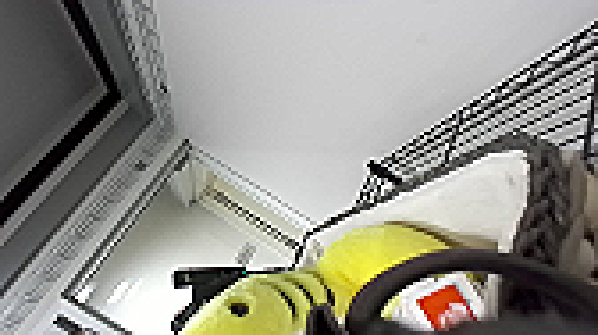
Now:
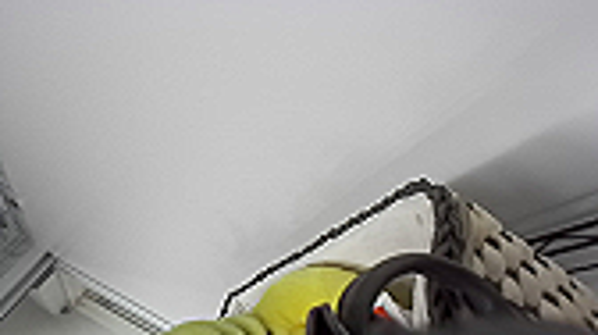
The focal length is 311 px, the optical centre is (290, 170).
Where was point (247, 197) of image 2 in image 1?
[378, 19]
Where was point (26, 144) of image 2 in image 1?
[184, 16]
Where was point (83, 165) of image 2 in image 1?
[230, 25]
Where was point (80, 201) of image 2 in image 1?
[221, 70]
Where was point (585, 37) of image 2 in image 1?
out of view
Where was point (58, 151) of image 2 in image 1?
[211, 15]
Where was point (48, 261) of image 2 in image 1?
[184, 149]
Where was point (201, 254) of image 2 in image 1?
[322, 106]
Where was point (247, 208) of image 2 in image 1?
[375, 33]
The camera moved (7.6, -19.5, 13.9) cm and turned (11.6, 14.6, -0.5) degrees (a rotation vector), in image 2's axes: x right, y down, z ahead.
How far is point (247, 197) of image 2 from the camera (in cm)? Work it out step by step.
In image 1: (378, 19)
Lens distortion: small
Without the rotation = (378, 19) rotated by (-11.6, -14.6, 0.5) degrees = (294, 95)
Disparity in y = 95 - 197 = -102 px
Pixels from centre = 95 - 170 = -75 px
Depth = (focal length * move down - pixels from centre * move ahead) / disparity = (311 * (-19.5) - (-75) * 13.9) / (-102) = (-6064.5 - (-1042.5)) / (-102) = -5022 / (-102) = 49.2 cm
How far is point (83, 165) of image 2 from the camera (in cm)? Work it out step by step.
In image 1: (230, 25)
Lens distortion: small
Without the rotation = (230, 25) rotated by (-11.6, -14.6, 0.5) degrees = (150, 87)
Disparity in y = 87 - 165 = -78 px
Pixels from centre = 87 - 170 = -83 px
Depth = (focal length * move down - pixels from centre * move ahead) / disparity = (311 * (-19.5) - (-83) * 13.9) / (-78) = (-6064.5 - (-1153.7)) / (-78) = -4910.8 / (-78) = 63.0 cm
